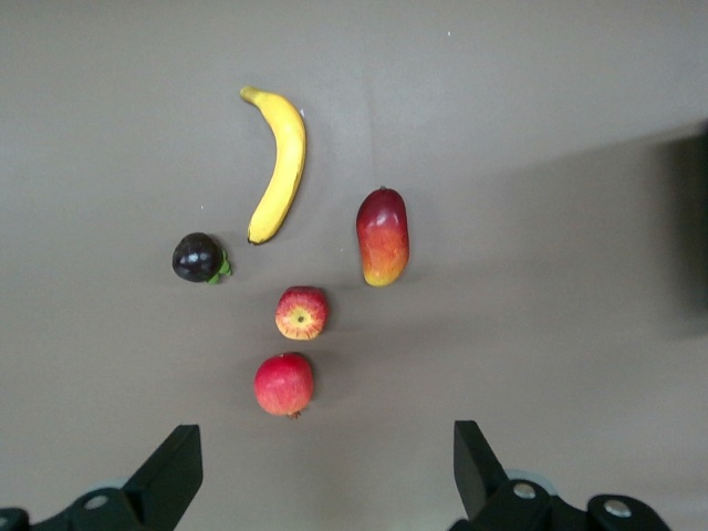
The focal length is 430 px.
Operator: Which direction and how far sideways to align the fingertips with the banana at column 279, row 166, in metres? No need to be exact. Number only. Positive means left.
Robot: 0.08
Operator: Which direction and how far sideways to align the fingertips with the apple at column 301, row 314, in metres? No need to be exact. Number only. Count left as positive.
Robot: 0.06
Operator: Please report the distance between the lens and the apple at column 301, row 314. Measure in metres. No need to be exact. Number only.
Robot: 0.52
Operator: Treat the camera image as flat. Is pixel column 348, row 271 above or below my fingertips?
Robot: above
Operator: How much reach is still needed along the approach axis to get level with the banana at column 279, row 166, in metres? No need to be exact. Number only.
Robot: 0.36
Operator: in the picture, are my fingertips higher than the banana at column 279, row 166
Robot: no
